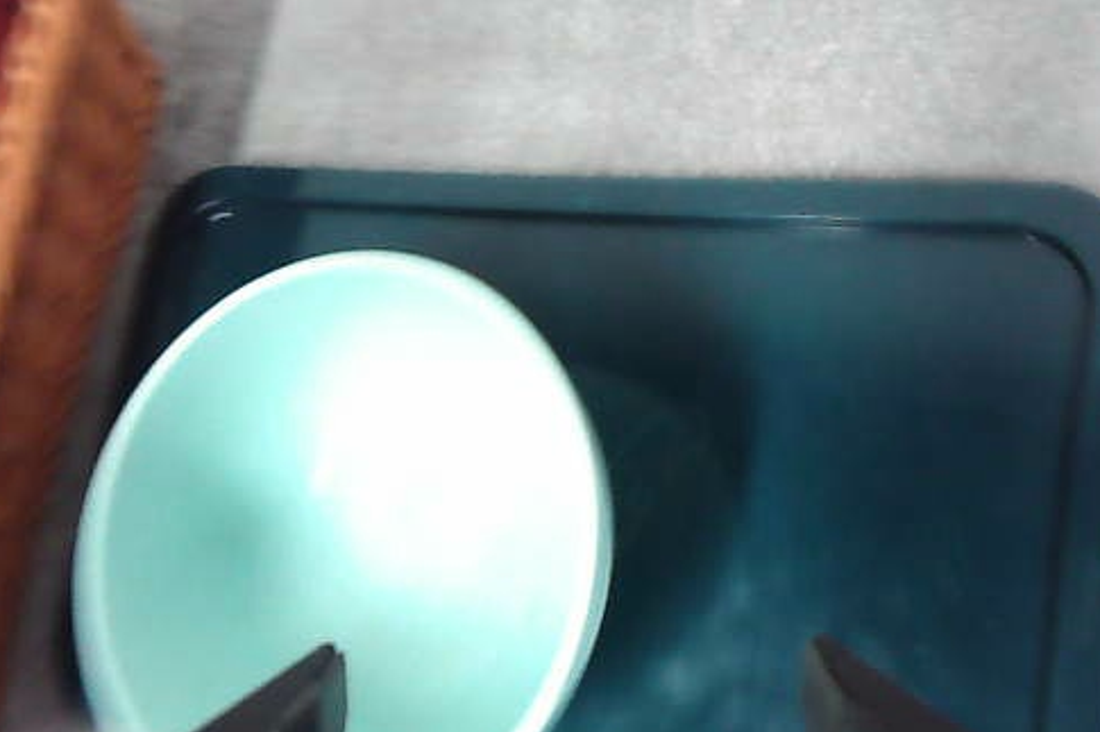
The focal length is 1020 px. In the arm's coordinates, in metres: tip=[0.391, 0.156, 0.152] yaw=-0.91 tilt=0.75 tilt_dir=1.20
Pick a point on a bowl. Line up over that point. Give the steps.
Bowl: at (350, 547)
Where the gripper would land: (792, 688)
Error right in the image ≈ -0.110 m
Error up in the image ≈ 0.035 m
Image right, in the arm's axes = (cos(yaw), sin(yaw)) = (cos(-0.91), sin(-0.91)) = (0.614, -0.790)
Image up, in the arm's axes = (-sin(yaw), cos(yaw)) = (0.790, 0.614)
Move = error right * image right + error up * image up = -0.110 * (0.614, -0.790) + 0.035 * (0.790, 0.614) = (-0.040, 0.108) m
Target = tip + move = (0.391, 0.156) + (-0.040, 0.108) = (0.351, 0.264) m
Length of the move = sqrt((-0.040)^2 + 0.108^2) = 0.115 m
Lined up before the move (within 0.02 m)? 0.115 >= 0.02, so no
